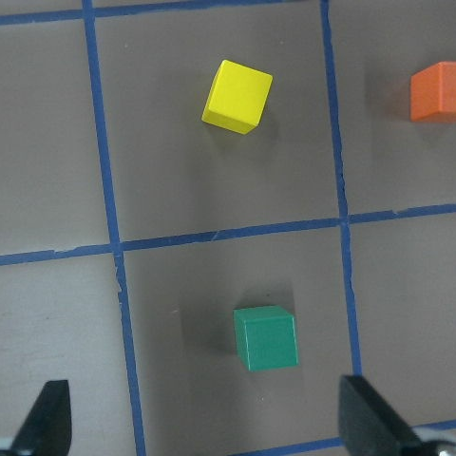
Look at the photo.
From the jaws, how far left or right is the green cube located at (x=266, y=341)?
Right: 8.0 cm
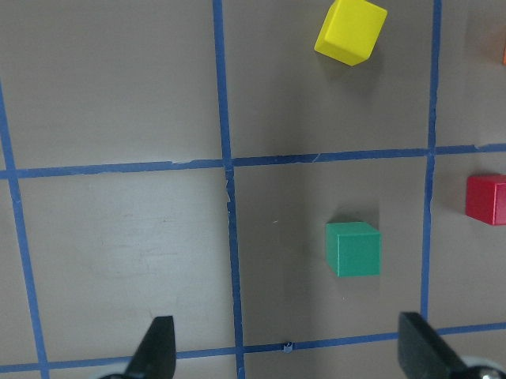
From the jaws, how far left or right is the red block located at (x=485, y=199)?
Right: 24.8 cm
